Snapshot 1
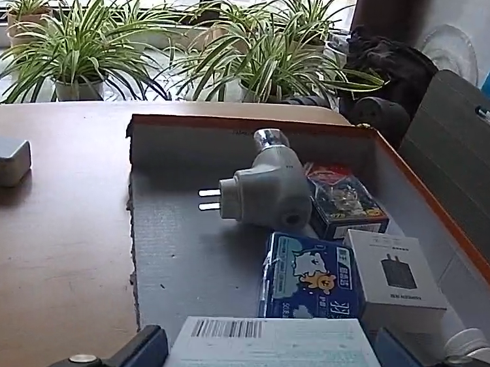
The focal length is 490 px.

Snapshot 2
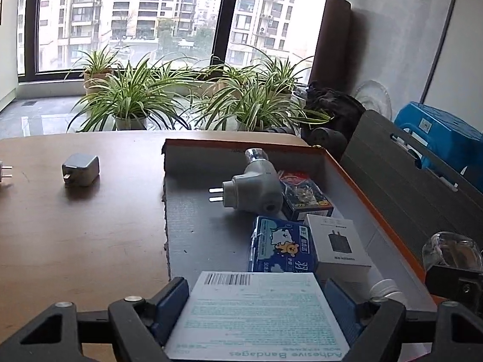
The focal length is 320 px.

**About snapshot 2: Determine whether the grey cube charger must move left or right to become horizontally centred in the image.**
right

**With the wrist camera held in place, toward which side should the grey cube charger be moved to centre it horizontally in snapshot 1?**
right

